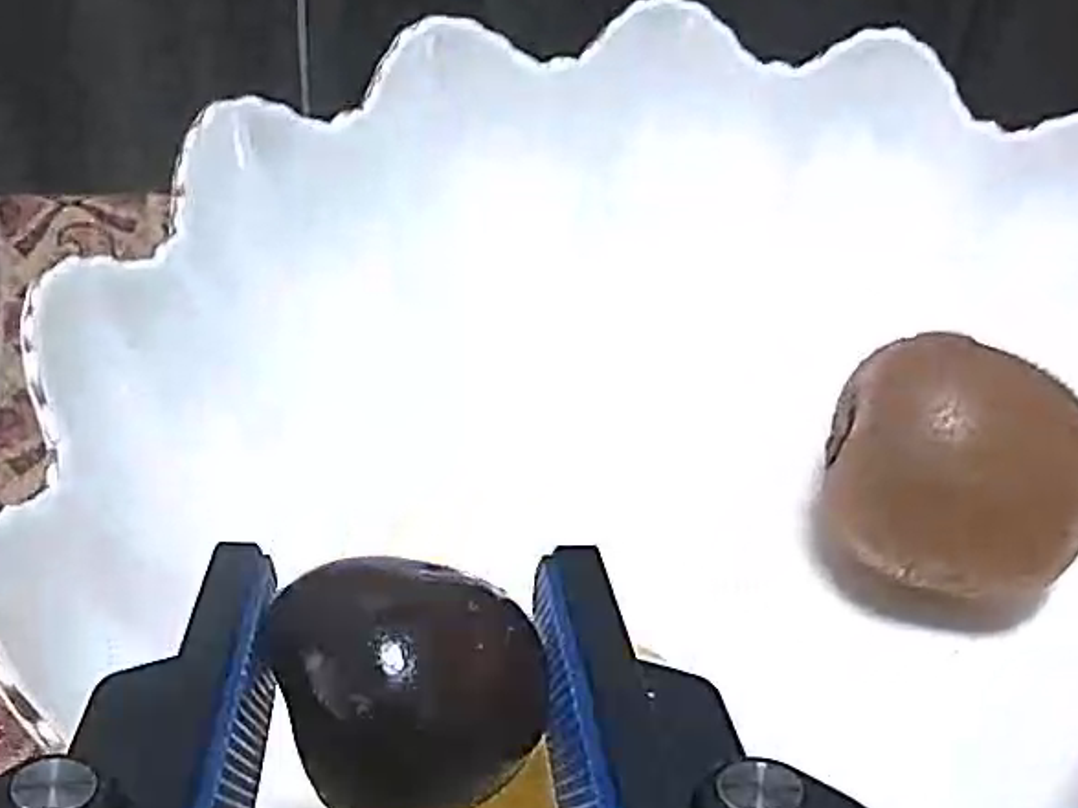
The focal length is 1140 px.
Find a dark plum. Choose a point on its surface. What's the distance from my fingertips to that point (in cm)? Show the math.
Where the fingertips would meet: pixel (405, 586), depth ~ 13.1 cm
Dark plum: pixel (412, 671), depth ~ 10.1 cm
Ahead = object depth - fingertip depth = 10.1 - 13.1 = -3.0 cm
Right of the fingertips ~ 0.1 cm
Down from the fingertips ~ 0.1 cm
Straight-line distance = sqrt(ahead**2 + right**2 + down**2) = sqrt((-3.0)**2 + 0.1**2 + 0.1**2) = 3.0 cm
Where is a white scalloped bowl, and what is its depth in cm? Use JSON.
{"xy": [493, 314], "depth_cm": 27.5}
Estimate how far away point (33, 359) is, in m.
0.191
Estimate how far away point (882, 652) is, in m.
0.214
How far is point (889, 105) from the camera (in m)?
0.278
